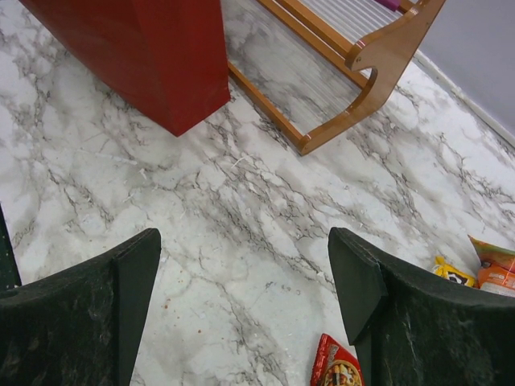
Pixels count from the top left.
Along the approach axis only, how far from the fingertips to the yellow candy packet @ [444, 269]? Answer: roughly 89 mm
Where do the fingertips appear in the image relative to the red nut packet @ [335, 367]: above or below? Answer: above
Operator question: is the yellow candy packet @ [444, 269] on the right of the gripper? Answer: yep
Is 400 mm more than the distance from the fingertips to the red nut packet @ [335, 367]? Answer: yep
